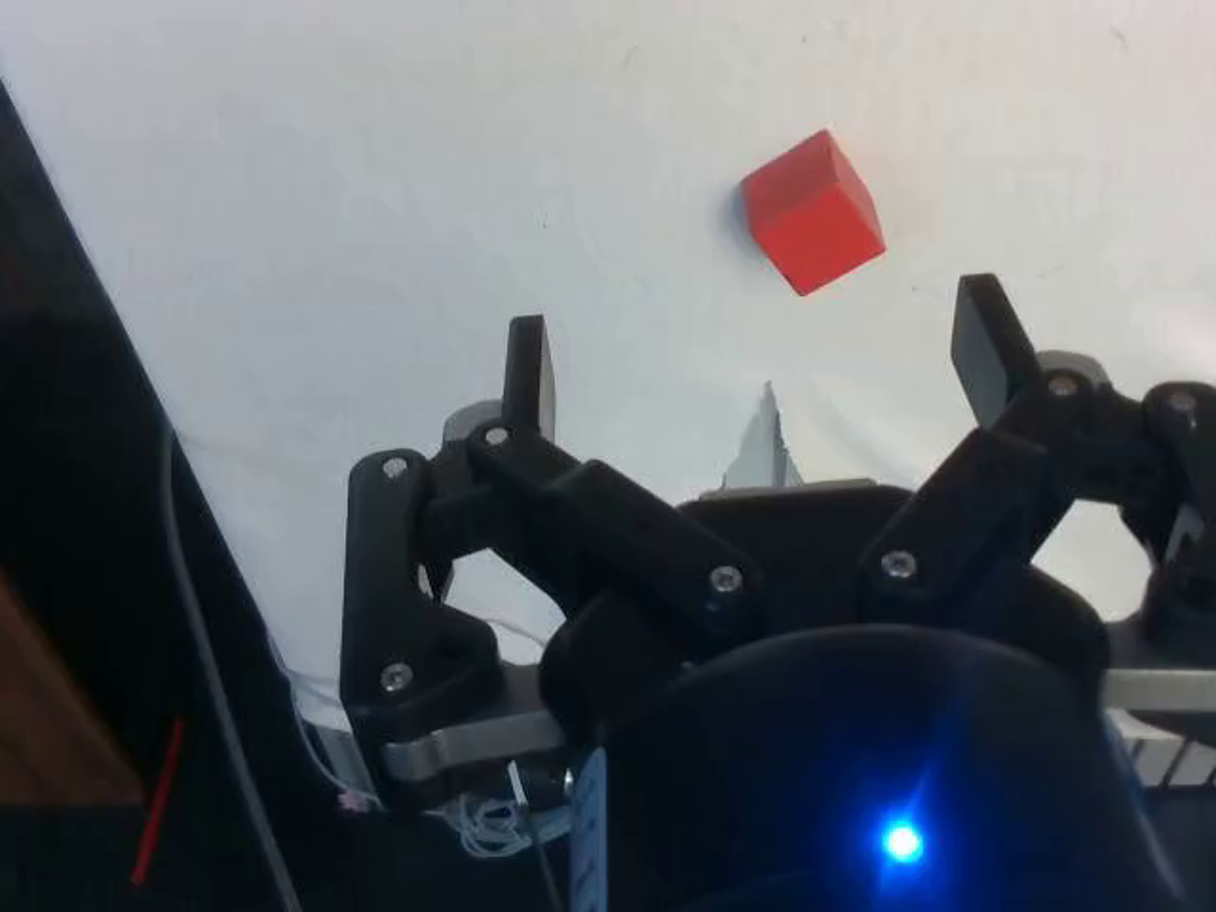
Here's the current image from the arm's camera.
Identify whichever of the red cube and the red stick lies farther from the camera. the red stick
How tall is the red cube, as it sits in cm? 5.3cm
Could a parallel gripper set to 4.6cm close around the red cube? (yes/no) no
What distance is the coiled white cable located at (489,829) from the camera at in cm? 107.8cm
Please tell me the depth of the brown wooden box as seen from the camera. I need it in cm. 106.5cm
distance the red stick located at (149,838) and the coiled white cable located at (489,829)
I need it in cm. 33.2cm
